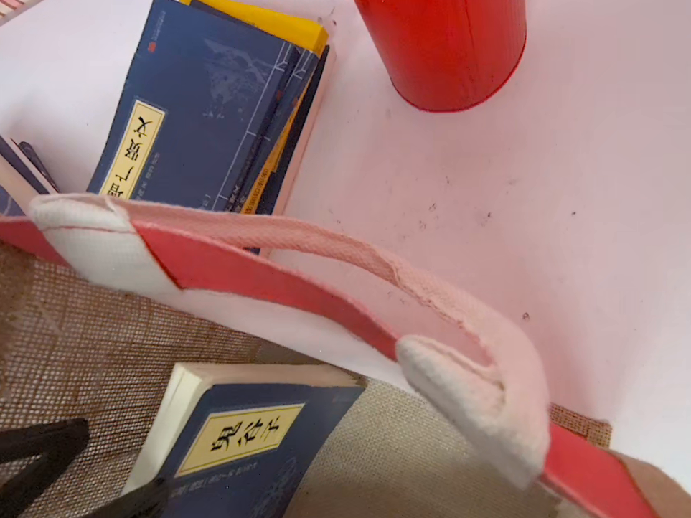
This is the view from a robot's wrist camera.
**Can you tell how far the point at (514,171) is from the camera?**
35.0 centimeters

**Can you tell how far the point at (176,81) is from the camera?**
41.1 centimeters

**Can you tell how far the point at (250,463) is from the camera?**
26.4 centimeters

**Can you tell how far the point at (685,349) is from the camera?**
28.4 centimeters

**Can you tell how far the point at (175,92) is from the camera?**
40.9 centimeters

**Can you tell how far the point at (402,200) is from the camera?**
37.8 centimeters

